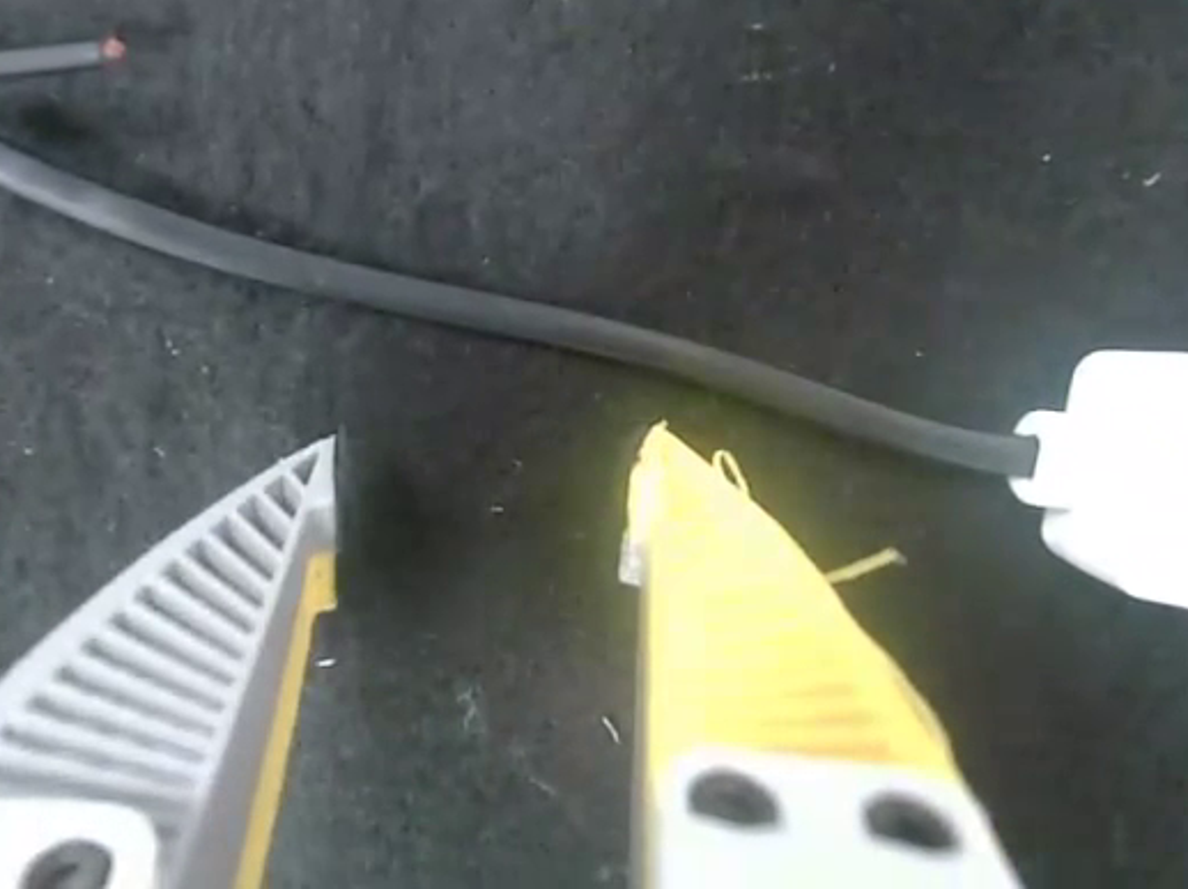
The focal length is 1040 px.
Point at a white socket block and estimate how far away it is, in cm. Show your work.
Location: (1143, 497)
Edges: (1114, 350), (1114, 586)
Span in the image = 586 − 350 = 236 px
Physical span ≈ 2.9 cm
Distance = focal length × physical span ÷ span in the image = 1040 × 2.9 ÷ 236 = 12.8 cm
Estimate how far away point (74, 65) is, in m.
0.124
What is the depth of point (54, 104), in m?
0.125
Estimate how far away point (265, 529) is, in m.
0.110
